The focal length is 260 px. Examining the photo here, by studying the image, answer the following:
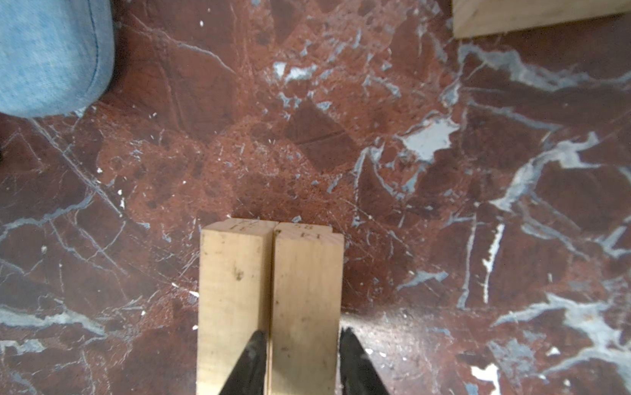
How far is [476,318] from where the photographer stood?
11.8 cm

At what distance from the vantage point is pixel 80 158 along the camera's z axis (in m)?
0.129

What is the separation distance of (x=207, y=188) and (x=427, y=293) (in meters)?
0.112

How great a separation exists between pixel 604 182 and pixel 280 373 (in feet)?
0.467

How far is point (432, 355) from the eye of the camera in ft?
0.397

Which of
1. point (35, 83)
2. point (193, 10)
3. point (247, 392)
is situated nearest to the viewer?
point (247, 392)

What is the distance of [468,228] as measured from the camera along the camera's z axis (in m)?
0.114

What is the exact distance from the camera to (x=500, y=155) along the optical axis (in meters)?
0.110

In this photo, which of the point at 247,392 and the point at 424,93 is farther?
the point at 424,93

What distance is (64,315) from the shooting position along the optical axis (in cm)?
14.0

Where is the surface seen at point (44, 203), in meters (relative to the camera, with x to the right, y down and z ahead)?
(-0.152, 0.003, 0.134)

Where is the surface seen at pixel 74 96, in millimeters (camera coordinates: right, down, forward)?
(-102, -40, 102)

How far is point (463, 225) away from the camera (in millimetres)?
114

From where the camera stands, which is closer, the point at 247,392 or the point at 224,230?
the point at 247,392

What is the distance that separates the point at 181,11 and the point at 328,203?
0.108m

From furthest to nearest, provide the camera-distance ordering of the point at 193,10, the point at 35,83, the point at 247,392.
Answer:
1. the point at 193,10
2. the point at 35,83
3. the point at 247,392

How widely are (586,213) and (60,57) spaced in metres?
0.214

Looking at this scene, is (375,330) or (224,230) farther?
(375,330)

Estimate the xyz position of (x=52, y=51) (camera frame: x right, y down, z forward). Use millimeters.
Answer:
(-101, -53, 91)

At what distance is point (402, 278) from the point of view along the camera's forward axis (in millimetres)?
119

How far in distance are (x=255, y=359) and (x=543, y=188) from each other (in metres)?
0.125

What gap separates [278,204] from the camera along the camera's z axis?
0.121 meters

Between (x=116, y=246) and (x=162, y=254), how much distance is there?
0.027 m
